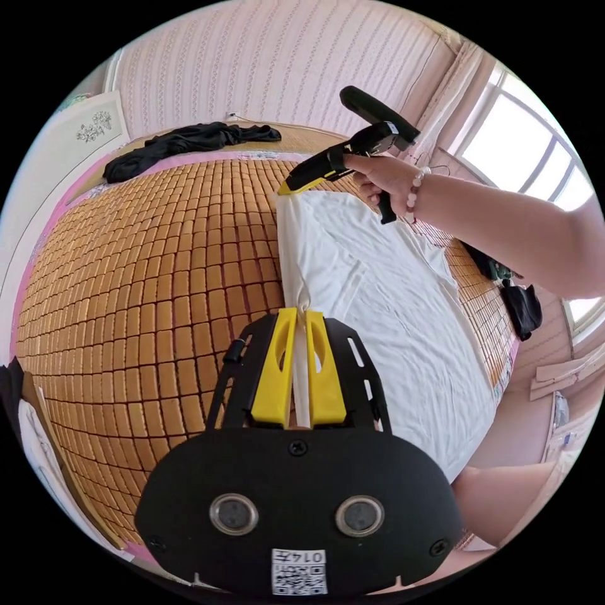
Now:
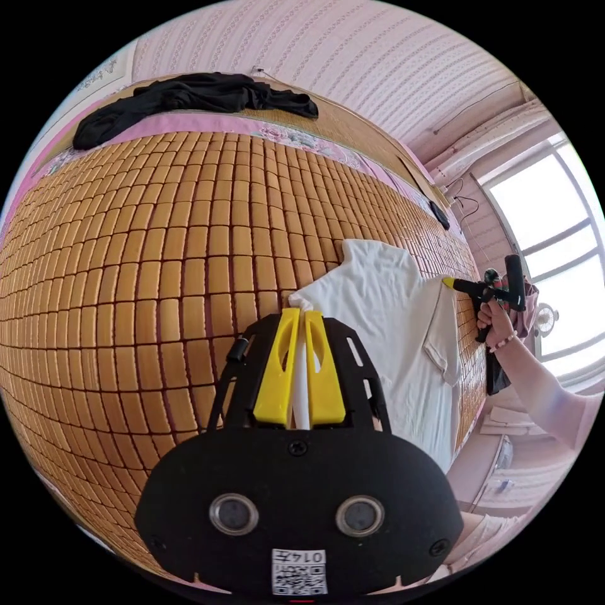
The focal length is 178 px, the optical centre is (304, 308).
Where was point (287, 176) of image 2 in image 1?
[256, 174]
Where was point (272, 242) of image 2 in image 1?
[245, 200]
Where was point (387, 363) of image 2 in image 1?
[344, 254]
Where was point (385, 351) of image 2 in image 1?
[339, 247]
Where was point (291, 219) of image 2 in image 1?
[258, 190]
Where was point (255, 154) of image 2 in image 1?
[235, 168]
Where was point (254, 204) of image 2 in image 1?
[235, 187]
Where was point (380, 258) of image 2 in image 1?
[327, 200]
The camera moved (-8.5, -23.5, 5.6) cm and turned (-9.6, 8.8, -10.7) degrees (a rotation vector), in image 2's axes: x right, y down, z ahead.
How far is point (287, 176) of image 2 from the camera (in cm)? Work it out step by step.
Match in image 1: (256, 174)
Lens distortion: too large to triangulate
Depth by eye ≈ 27.0 cm
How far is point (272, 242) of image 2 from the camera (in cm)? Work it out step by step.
Match in image 1: (245, 200)
Lens distortion: too large to triangulate
Depth by eye ≈ 22.0 cm
